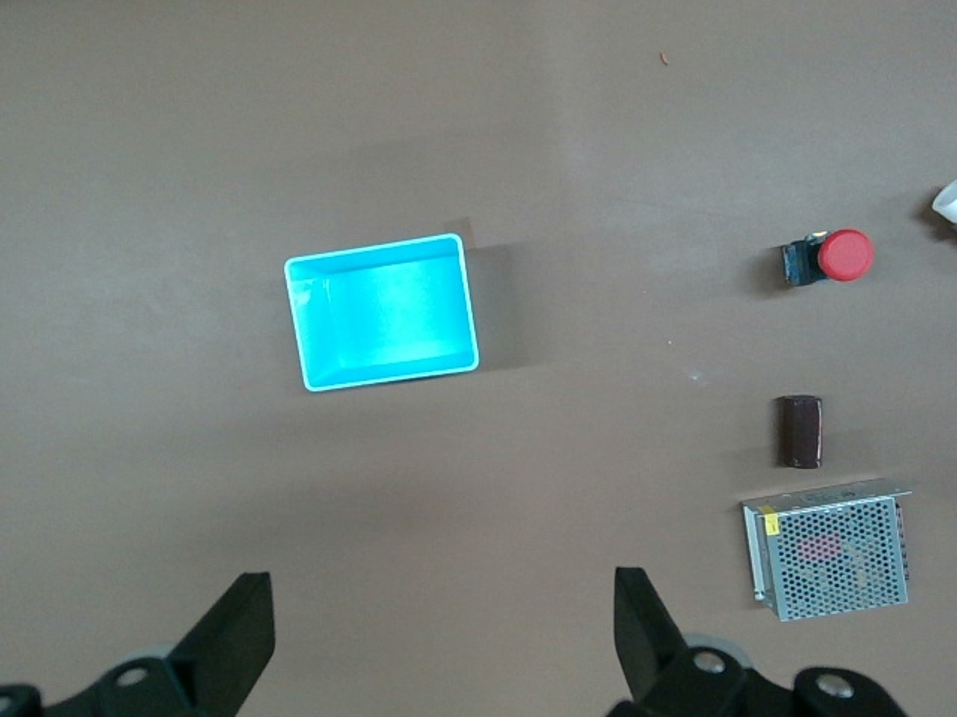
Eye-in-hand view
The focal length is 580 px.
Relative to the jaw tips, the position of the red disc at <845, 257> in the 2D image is higher.
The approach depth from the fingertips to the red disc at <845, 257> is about 10.9 inches.
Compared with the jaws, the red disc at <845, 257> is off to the right.
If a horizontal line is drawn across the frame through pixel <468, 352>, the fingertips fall below it.
